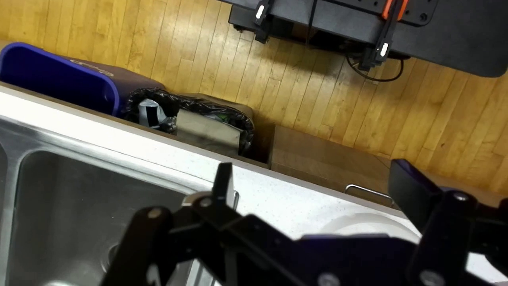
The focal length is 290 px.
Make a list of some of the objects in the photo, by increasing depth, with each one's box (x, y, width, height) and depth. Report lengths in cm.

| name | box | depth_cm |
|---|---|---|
| stainless steel sink | [0, 118, 211, 168] | 65.8 |
| wooden drawer | [269, 126, 235, 80] | 85.1 |
| trash can | [122, 88, 133, 67] | 91.4 |
| blue plastic bin | [0, 42, 164, 75] | 126.2 |

